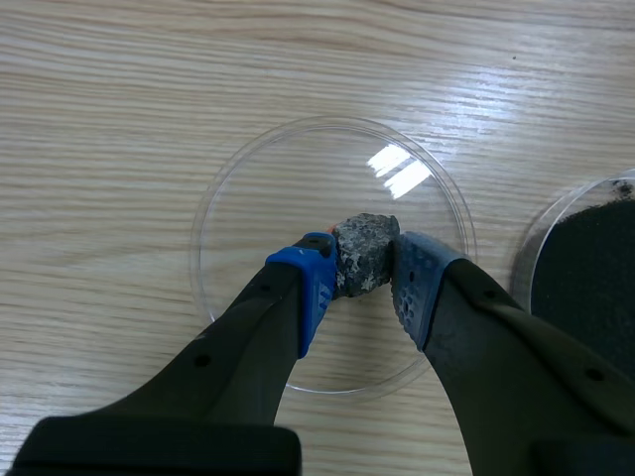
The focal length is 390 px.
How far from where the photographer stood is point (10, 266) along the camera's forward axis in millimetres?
130

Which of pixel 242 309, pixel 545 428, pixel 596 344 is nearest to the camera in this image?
pixel 545 428

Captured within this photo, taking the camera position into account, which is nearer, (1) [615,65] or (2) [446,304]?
(2) [446,304]

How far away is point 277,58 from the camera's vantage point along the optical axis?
0.441ft

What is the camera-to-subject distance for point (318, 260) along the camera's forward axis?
122 mm

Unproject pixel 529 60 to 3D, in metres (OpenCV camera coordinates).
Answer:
(0.074, -0.065, 0.137)

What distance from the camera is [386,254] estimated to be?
0.468 feet

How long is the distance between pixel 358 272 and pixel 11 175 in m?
0.123

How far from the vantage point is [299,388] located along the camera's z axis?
12.9cm

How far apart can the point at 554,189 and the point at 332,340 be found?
92 millimetres

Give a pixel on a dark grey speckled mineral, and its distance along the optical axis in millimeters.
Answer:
(366, 253), 139 millimeters

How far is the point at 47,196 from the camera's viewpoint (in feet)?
0.430

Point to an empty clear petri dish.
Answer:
(233, 189)

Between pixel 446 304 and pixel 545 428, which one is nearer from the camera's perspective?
pixel 545 428

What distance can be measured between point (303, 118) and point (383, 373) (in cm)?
9.1

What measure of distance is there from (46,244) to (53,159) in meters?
0.029

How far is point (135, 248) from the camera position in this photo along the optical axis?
13.1 cm

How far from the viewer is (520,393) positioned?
81 millimetres

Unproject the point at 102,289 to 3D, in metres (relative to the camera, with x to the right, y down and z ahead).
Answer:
(-0.073, 0.015, 0.130)
